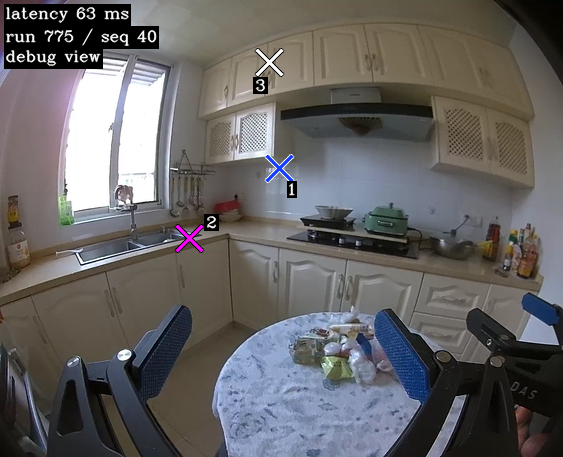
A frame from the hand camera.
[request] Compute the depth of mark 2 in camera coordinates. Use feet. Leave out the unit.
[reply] 4.2
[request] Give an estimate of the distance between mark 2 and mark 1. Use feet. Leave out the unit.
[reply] 3.3
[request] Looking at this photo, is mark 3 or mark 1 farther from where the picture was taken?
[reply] mark 1
